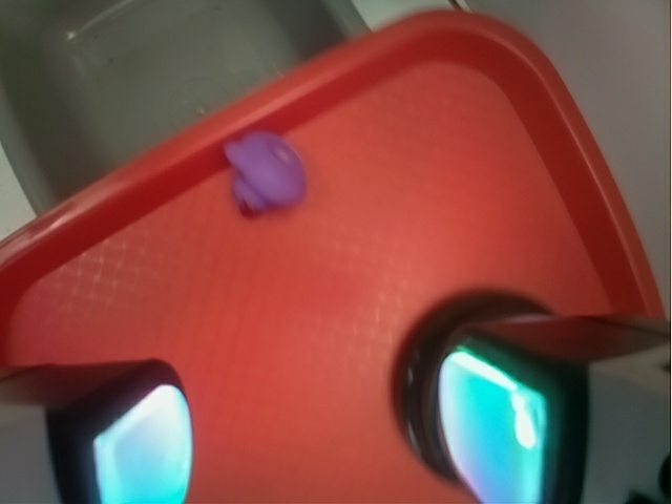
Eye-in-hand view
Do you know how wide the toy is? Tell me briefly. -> I'd say 2.7 cm.
